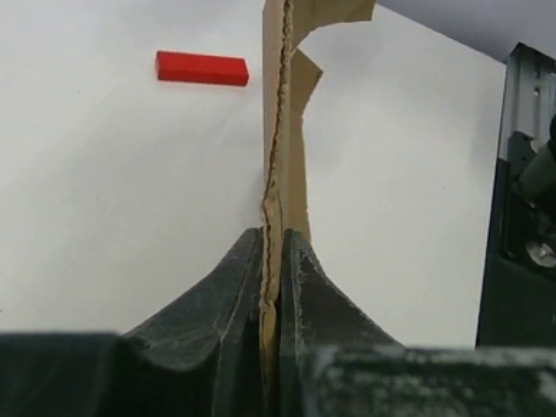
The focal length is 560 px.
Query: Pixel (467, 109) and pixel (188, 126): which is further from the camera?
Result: pixel (467, 109)
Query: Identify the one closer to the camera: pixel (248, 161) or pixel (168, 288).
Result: pixel (168, 288)
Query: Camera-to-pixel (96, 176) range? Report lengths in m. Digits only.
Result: 0.428
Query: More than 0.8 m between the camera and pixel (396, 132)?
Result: No.
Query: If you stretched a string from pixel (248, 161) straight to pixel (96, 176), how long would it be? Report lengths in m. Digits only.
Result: 0.126
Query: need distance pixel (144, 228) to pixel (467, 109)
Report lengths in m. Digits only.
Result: 0.406
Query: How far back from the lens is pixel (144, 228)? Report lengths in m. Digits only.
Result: 0.411
